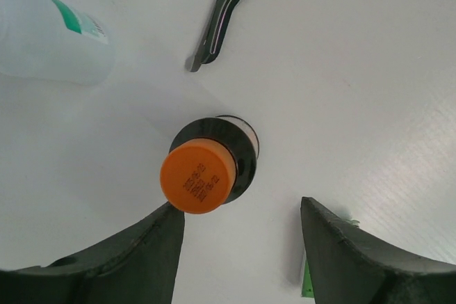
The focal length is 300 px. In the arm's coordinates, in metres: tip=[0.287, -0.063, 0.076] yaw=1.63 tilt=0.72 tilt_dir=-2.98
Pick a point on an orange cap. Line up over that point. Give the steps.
Orange cap: pixel (197, 172)
Going straight down, the gripper lands at: (251, 177)
Gap right in the picture ≈ -0.015 m
Gap up in the picture ≈ 0.022 m
Picture right, in the arm's axes = (cos(yaw), sin(yaw)) = (cos(1.63), sin(1.63)) = (-0.059, 0.998)
Picture up, in the arm's axes = (-sin(yaw), cos(yaw)) = (-0.998, -0.059)
Move = gap right × picture right + gap up × picture up = -0.015 × (-0.059, 0.998) + 0.022 × (-0.998, -0.059) = (-0.021, -0.016) m
New position = tip + move = (0.287, -0.063) + (-0.021, -0.016) = (0.266, -0.079) m
Length of the move = √((-0.021)² + (-0.016)²) = 0.026 m
Lined up before moving (within 0.02 m)? 0.026 ≥ 0.02, so no
